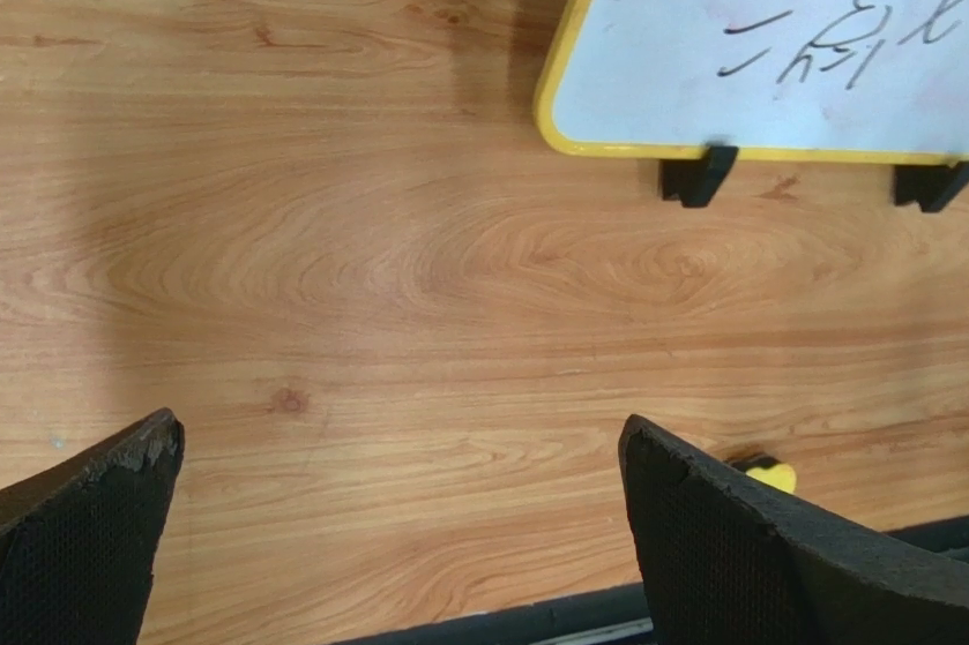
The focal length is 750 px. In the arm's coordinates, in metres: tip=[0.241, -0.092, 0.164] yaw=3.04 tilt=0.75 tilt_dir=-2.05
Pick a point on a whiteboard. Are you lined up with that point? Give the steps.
Whiteboard: at (866, 35)
Spot straight below the gripper: (269, 308)
Gap right in the picture: about 0.227 m
Gap up in the picture: about 0.110 m
Picture right, in the arm's axes = (cos(yaw), sin(yaw)) = (cos(3.04), sin(3.04)) = (-0.995, 0.101)
Picture up, in the arm's axes = (-sin(yaw), cos(yaw)) = (-0.101, -0.995)
Move = gap right * picture right + gap up * picture up = 0.227 * (-0.995, 0.101) + 0.110 * (-0.101, -0.995) = (-0.237, -0.087) m
Goal = tip + move = (0.241, -0.092) + (-0.237, -0.087) = (0.004, -0.179) m
Distance to move = sqrt((-0.237)^2 + (-0.087)^2) = 0.252 m
Lined up (within 0.02 m)? 0.252 >= 0.02, so no
